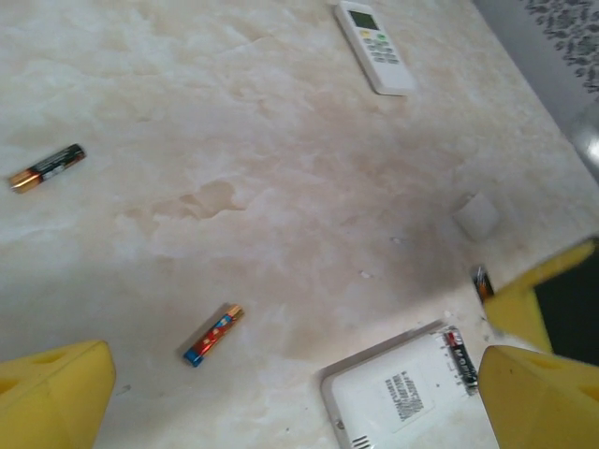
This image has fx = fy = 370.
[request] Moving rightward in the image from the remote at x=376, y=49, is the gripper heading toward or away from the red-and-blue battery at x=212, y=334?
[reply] Away from
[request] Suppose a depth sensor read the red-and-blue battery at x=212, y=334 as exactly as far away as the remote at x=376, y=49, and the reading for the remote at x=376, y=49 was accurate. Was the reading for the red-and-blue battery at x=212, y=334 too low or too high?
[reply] Too high
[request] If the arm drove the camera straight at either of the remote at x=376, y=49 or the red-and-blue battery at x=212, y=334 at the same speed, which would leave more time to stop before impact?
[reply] The remote
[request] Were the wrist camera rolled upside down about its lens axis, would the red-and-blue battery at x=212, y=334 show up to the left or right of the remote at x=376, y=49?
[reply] Right
